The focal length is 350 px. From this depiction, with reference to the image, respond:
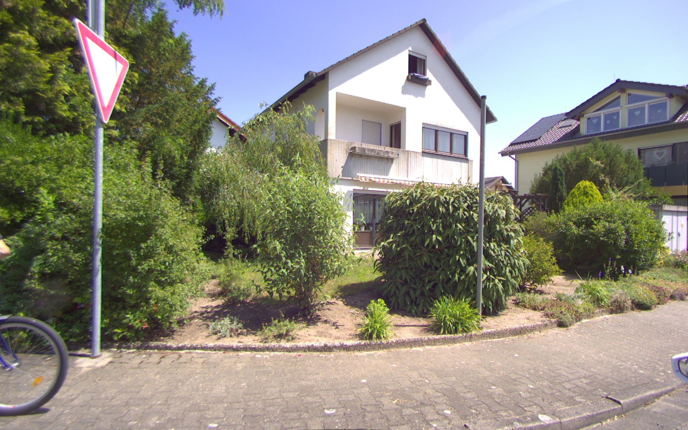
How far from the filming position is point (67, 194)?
4.10 metres

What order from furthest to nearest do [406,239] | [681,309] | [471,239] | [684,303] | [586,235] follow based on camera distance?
1. [586,235]
2. [684,303]
3. [681,309]
4. [406,239]
5. [471,239]

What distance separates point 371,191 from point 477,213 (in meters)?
8.48

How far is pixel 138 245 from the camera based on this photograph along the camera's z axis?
364 cm

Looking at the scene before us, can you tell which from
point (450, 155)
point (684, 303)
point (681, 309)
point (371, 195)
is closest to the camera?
point (681, 309)

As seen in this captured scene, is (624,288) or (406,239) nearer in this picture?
(406,239)

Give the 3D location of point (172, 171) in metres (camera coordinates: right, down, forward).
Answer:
(-3.86, -0.98, 7.83)

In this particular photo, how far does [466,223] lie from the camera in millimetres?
4999

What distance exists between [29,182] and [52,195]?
264 millimetres

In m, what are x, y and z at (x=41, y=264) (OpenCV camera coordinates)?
(-3.27, 0.48, 3.78)

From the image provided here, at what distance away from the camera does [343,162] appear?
39.2 feet

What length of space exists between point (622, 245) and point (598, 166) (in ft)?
30.6

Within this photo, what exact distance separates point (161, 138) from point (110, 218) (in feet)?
14.1

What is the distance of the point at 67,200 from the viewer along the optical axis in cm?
415

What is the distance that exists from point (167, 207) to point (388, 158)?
389 inches

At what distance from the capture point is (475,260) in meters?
4.48

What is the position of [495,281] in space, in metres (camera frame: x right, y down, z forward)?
(2.04, 0.84, 4.82)

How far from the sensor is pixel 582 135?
22.5 meters

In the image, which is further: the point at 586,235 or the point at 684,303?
the point at 586,235

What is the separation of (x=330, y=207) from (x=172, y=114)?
13.8 feet

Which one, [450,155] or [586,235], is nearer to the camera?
[586,235]

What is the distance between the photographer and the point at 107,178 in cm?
402

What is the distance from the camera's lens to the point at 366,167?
1247cm
